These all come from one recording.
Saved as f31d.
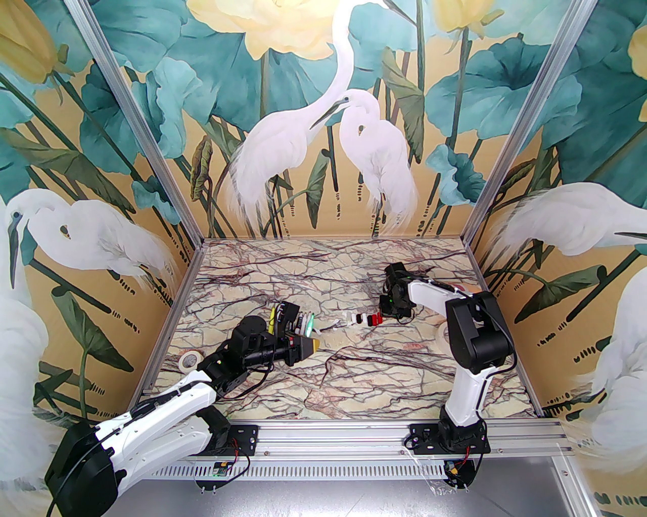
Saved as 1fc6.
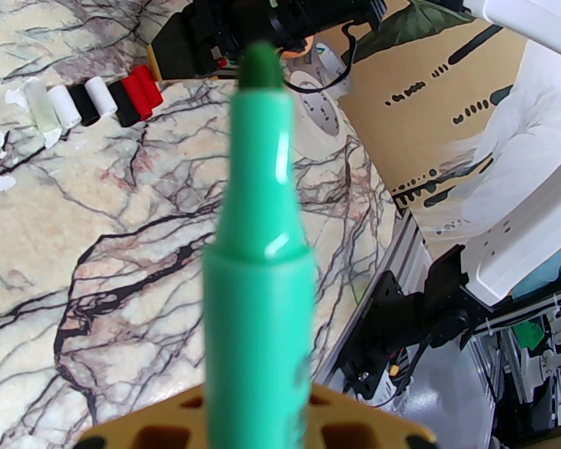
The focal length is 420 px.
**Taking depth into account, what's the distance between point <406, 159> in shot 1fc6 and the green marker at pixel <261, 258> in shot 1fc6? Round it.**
0.71 m.

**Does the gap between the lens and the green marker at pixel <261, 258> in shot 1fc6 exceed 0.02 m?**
Yes.

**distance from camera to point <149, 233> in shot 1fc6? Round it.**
0.29 m.

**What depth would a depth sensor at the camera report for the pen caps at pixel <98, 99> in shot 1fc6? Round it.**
0.28 m.

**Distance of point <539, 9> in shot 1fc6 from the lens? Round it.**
0.21 m.

